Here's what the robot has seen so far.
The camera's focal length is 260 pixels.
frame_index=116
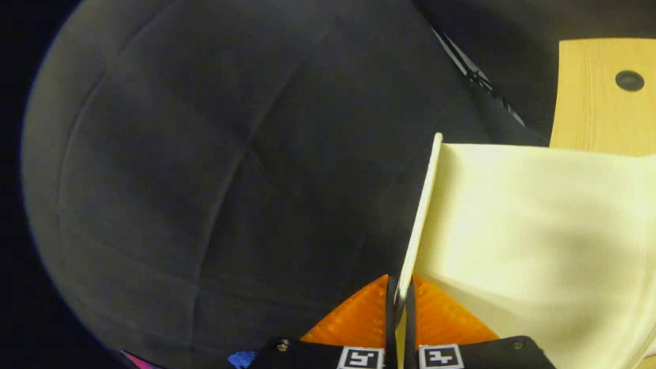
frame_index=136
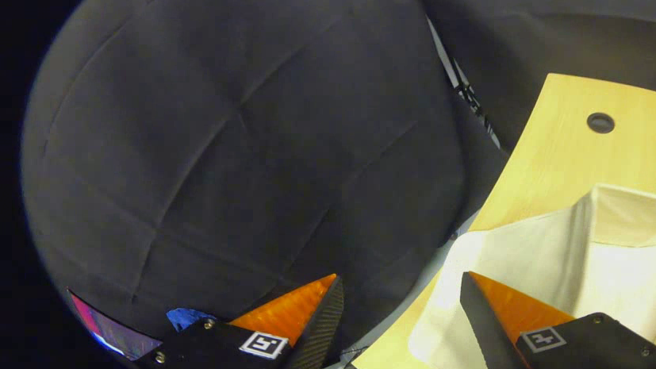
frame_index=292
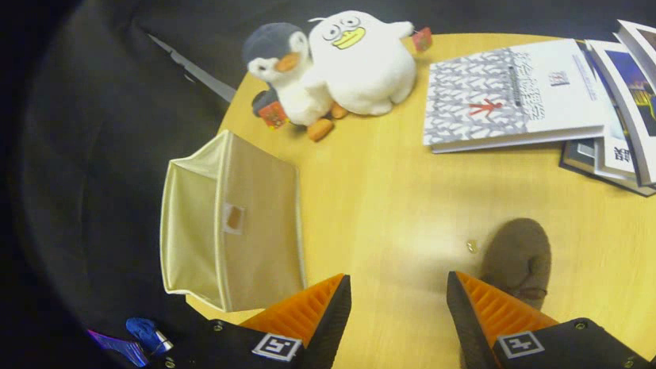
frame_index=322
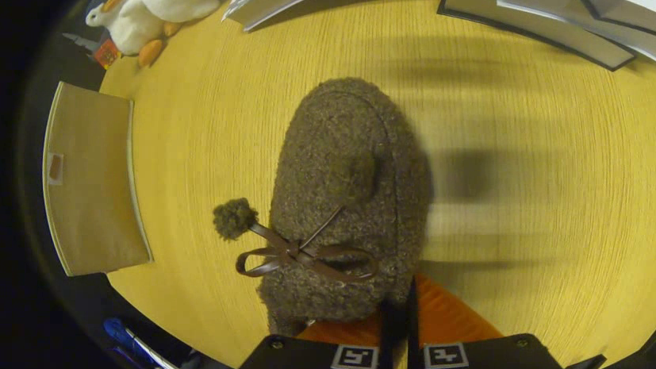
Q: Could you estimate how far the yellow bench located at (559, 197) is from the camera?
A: 13.1 cm
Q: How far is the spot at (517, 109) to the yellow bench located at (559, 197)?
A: 8.3 cm
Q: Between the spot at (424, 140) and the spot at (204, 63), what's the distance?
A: 27.2 cm
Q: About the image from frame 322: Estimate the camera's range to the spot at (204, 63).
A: 25.7 cm
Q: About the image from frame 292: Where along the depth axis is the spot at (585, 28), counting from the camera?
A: 25.2 cm
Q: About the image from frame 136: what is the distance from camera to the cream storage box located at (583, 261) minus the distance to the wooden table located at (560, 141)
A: -19.3 cm
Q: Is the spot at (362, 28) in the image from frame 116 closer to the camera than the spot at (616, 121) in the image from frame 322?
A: No
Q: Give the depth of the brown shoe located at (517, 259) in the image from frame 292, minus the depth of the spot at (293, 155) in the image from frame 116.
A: -32.1 cm
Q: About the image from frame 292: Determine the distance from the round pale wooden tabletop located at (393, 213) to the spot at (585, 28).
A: 65.7 cm
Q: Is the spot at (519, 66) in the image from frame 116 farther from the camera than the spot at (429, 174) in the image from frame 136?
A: No
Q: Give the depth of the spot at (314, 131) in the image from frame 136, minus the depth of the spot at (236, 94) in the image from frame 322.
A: 36.4 cm
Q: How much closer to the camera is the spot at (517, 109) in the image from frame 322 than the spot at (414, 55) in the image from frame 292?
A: 31.6 cm
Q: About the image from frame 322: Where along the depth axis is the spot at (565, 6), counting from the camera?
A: 6.7 cm
